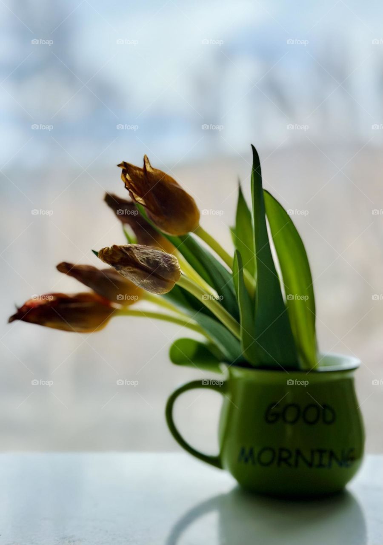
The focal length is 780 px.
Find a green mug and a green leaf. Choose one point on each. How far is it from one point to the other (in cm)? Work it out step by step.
Green mug: at (287, 428), depth ≈ 49.0 cm
Green leaf: at (269, 288), depth ≈ 49.2 cm
Gap in the image plane ≈ 8.8 cm
Depth gap = 49.2 − 49.0 = 0.2 cm
Straight-line distance = √(gap in the image plane² + depth gap²) = √(8.8² + 0.2²) = 8.8 cm
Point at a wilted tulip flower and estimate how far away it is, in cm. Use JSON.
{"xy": [67, 311], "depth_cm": 51.1}
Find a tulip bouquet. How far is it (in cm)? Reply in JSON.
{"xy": [196, 278], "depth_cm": 54.2}
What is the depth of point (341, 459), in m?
0.49
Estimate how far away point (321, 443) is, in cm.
48.9
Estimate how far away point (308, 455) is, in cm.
48.8
